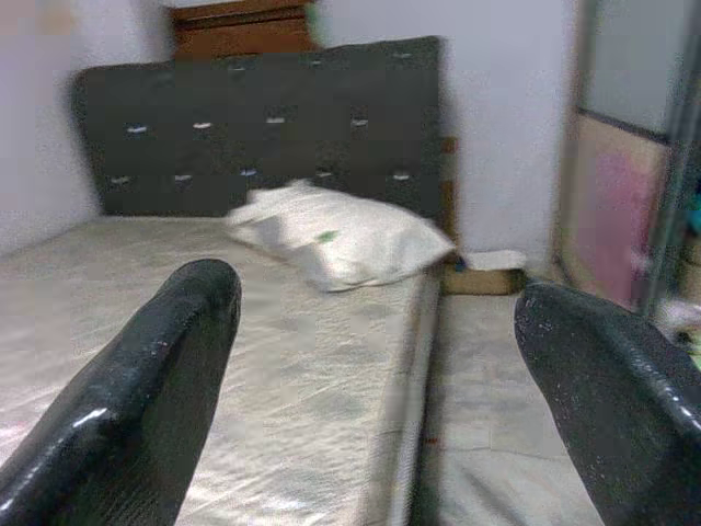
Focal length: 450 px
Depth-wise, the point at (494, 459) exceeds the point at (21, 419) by 33.9 cm.
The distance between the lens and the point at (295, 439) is 49.6 cm.
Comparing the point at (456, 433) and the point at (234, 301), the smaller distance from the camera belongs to the point at (234, 301).
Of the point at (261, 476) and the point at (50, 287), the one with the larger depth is the point at (50, 287).
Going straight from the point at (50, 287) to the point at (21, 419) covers 40.2 cm.
